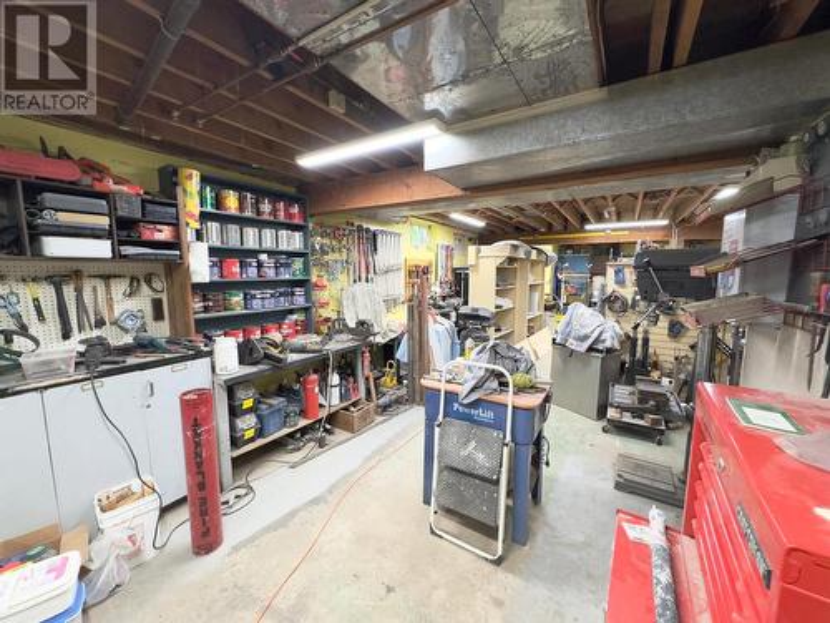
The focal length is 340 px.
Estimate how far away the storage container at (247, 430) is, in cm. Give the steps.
Endpoints: (245, 413), (245, 445)
Actual size ≈ 25.5 cm
Apparent size = 445 − 413 = 32 px
Distance from the camera = focal length × actual size / apparent size = 340 × 25.5 / 32 = 270.9 cm
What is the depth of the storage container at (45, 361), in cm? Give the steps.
Endpoints: (20, 363), (76, 357)
Actual size ≈ 31.5 cm
Apparent size = √((76 − 20)² + (363 − 357)²) = 56 px
Distance from the camera = focal length × actual size / apparent size = 340 × 31.5 / 56 = 191.2 cm
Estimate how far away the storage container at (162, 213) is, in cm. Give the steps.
Endpoints: (142, 210), (177, 215)
Actual size ≈ 27.4 cm
Apparent size = √((177 − 142)² + (215 − 210)²) = 35 px
Distance from the camera = focal length × actual size / apparent size = 340 × 27.4 / 35 = 266.2 cm
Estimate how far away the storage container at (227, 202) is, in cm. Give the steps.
Endpoints: (229, 188), (229, 213)
Actual size ≈ 23.0 cm
Apparent size = 213 − 188 = 25 px
Distance from the camera = focal length × actual size / apparent size = 340 × 23.0 / 25 = 312.8 cm
